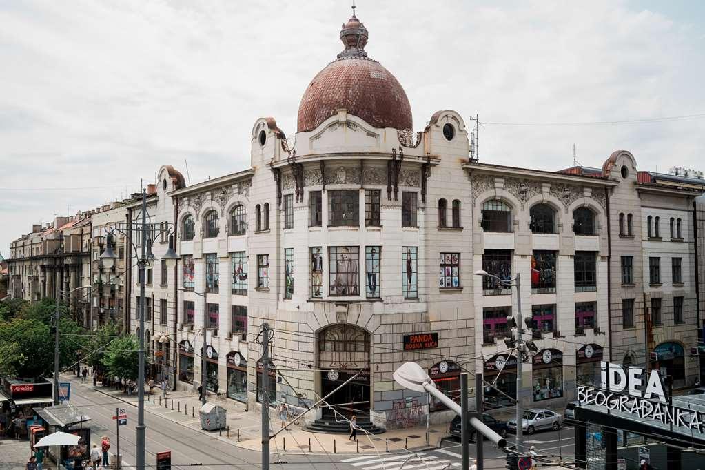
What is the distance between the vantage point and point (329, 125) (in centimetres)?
3831

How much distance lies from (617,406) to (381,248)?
16693 millimetres

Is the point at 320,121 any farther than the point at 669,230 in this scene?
No

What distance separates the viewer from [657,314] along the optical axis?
2083 inches

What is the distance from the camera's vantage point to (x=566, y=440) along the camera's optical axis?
36.1m

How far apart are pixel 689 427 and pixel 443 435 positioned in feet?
52.8

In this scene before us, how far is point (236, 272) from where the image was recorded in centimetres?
4759

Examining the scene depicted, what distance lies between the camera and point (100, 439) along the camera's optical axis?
37.6 meters

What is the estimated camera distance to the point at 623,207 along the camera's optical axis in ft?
166

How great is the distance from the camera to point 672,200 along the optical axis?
54.6m

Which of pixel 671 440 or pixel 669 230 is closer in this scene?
pixel 671 440

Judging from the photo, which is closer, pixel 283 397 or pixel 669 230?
pixel 283 397

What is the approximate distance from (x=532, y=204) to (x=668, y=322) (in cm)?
1928

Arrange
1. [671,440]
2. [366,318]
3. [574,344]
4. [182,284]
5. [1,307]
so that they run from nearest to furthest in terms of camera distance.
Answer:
[671,440]
[366,318]
[574,344]
[182,284]
[1,307]

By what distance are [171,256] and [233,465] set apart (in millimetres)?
13471

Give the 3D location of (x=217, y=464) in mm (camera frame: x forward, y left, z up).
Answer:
(30906, 6825, -11613)

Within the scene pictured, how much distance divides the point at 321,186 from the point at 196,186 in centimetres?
1753

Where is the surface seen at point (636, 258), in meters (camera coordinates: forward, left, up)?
(51.41, -23.86, -1.94)

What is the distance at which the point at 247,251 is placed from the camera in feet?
150

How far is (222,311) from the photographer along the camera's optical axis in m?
48.6

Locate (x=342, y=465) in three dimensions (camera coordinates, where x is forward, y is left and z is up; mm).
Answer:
(31109, 491, -11725)

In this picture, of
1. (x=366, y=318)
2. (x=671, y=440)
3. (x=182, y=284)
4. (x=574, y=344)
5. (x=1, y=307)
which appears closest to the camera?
(x=671, y=440)

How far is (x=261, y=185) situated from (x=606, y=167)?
28129 millimetres
